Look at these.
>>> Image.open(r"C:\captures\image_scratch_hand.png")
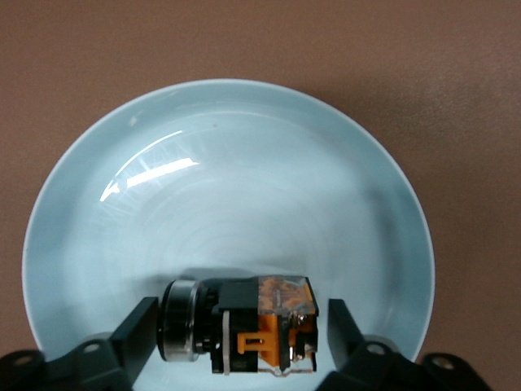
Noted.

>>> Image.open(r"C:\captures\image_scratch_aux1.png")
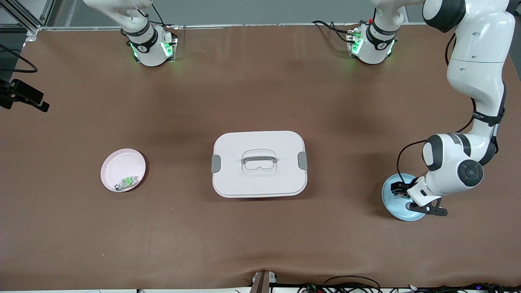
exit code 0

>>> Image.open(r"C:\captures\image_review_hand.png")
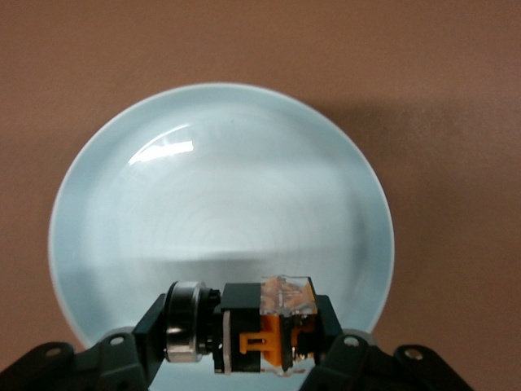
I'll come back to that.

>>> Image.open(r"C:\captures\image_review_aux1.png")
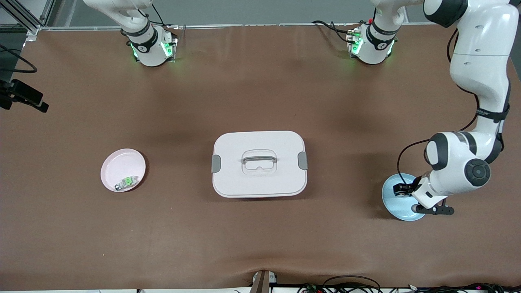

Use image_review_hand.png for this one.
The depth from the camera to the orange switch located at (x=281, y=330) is 4.9 inches.
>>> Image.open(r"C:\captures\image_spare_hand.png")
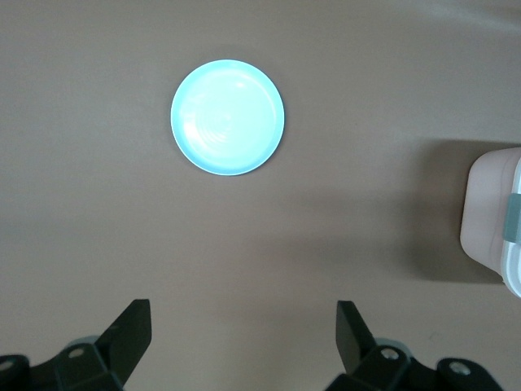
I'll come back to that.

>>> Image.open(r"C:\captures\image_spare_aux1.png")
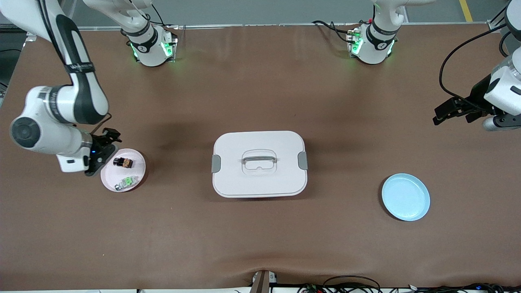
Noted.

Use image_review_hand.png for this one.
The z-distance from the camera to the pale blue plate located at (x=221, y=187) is 7.0 inches.
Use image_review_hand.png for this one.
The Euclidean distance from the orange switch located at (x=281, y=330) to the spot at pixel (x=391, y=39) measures 6.2 inches.
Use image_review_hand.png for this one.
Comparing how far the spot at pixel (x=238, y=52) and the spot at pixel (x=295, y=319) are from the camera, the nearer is the spot at pixel (x=295, y=319).
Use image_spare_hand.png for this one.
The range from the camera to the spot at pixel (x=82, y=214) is 21.4 inches.
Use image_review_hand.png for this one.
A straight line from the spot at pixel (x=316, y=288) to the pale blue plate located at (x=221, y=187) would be 3.3 inches long.
